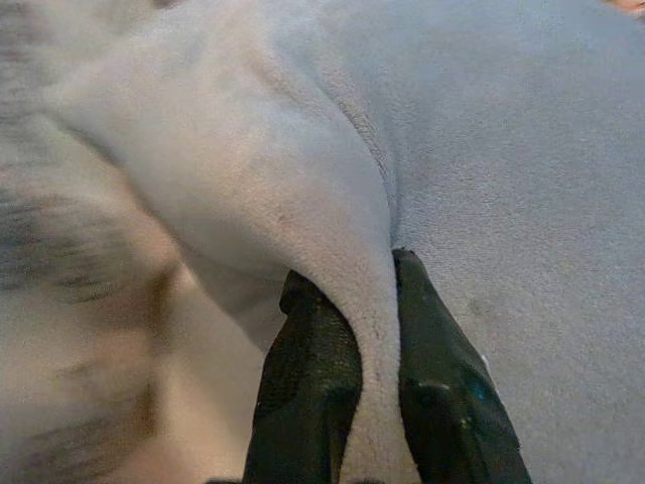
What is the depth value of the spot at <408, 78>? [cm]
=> 11.4 cm
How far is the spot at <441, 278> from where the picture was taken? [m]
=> 0.097 m
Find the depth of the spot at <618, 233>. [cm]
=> 10.3 cm
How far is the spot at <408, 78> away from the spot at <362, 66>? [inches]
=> 0.5 in
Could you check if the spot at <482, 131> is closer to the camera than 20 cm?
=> yes
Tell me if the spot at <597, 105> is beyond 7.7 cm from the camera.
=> yes
